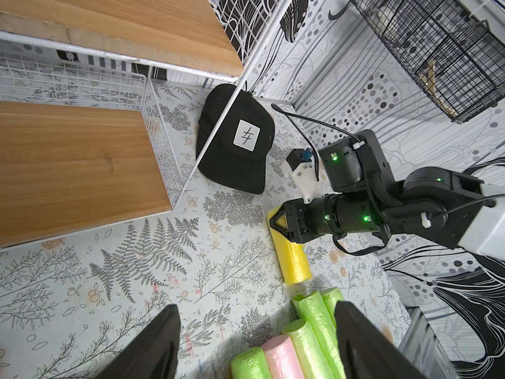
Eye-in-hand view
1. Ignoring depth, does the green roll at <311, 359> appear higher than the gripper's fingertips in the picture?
no
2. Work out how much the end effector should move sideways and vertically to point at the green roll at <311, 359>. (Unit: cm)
right: 8.5 cm and down: 27.1 cm
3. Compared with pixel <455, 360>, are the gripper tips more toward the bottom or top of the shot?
top
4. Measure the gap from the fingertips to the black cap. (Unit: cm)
36.9 cm
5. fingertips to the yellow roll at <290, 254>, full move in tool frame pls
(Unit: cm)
right: 6.5 cm, down: 18.8 cm and forward: 23.9 cm
